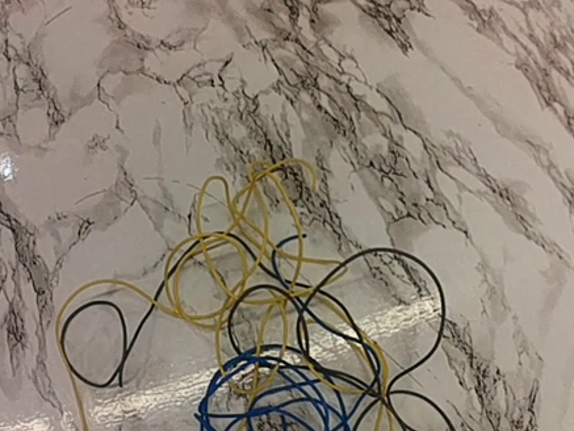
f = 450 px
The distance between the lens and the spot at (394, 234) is 274 millimeters.
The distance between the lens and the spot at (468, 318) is 257 millimeters.
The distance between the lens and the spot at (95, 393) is 230 millimeters.
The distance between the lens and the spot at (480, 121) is 311 millimeters.
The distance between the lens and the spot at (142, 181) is 279 millimeters.
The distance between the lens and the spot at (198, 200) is 276 millimeters.
